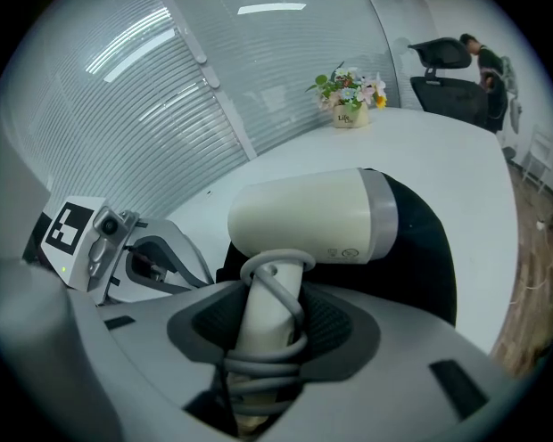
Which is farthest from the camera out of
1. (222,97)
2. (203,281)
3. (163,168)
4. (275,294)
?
(163,168)

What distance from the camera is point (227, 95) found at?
1.025 ft

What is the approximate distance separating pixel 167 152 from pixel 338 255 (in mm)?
531

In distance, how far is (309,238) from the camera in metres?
0.08

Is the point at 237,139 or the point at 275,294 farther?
the point at 237,139

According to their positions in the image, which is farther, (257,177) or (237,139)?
(237,139)

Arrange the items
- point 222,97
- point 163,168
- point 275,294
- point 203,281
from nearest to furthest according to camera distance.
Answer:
point 275,294
point 203,281
point 222,97
point 163,168

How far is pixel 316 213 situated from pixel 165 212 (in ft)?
1.87

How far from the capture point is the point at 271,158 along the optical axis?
1.270ft

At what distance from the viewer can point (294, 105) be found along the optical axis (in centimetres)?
40.1

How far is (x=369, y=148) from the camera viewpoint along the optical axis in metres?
0.24

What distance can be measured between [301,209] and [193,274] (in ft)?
0.33

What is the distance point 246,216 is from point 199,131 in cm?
43.8

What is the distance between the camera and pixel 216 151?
0.40m

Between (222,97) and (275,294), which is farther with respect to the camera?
(222,97)

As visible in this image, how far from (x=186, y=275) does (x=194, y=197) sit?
0.42m

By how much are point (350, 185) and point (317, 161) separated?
8.98 inches

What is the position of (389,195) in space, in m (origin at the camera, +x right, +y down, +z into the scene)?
(0.072, -0.016, 0.069)

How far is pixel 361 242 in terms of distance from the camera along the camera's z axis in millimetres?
69

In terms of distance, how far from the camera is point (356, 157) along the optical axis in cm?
23.5

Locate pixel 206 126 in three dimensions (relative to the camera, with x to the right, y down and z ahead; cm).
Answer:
(-22.5, -30.0, 34.4)

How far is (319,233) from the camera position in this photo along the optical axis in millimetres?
77

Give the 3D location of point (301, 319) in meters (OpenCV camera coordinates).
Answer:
(0.016, 0.066, 0.078)
